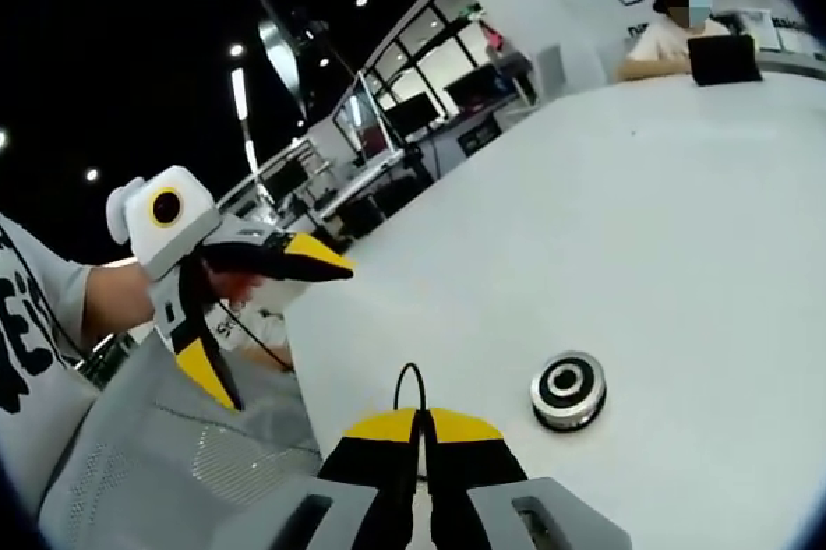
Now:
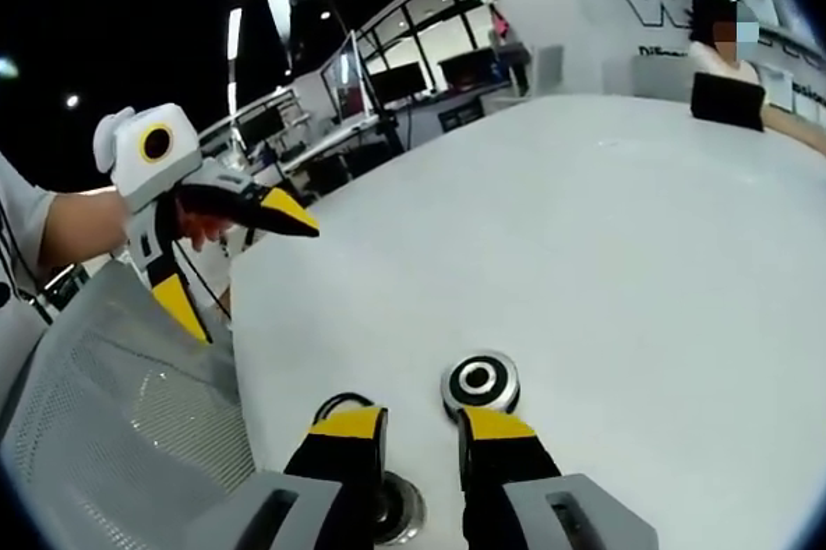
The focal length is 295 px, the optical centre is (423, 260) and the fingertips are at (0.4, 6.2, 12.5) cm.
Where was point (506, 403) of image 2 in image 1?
[592, 404]
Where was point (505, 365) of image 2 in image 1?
[591, 364]
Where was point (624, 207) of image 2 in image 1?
[659, 191]
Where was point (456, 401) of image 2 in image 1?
[546, 404]
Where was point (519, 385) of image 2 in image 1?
[605, 384]
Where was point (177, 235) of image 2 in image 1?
[215, 297]
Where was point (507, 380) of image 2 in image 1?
[594, 379]
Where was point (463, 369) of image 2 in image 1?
[551, 373]
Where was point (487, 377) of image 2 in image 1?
[575, 378]
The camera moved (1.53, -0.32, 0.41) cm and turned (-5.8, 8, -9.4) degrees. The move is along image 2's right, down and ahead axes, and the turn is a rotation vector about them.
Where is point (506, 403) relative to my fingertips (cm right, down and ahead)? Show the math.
Match in image 1: (592, 404)
Lens distortion: too large to triangulate
Depth by eye ~ 13.0 cm
Right of the camera ~ 4.1 cm
Down from the camera ~ 7.1 cm
Offset = (right, down, depth) - fingertips = (4.1, 7.1, 13.0) - (0.4, 6.2, 12.5) = (3.7, 0.9, 0.5) cm
Between the fingers? maybe
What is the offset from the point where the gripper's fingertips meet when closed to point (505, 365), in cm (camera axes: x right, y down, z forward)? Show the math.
Match in image 1: (591, 364)
Lens distortion: too large to triangulate
Depth by eye ~ 14.5 cm
Right of the camera ~ 4.4 cm
Down from the camera ~ 5.5 cm
Offset = (right, down, depth) - fingertips = (4.4, 5.5, 14.5) - (0.4, 6.2, 12.5) = (4.0, -0.7, 2.0) cm
Between the fingers? no
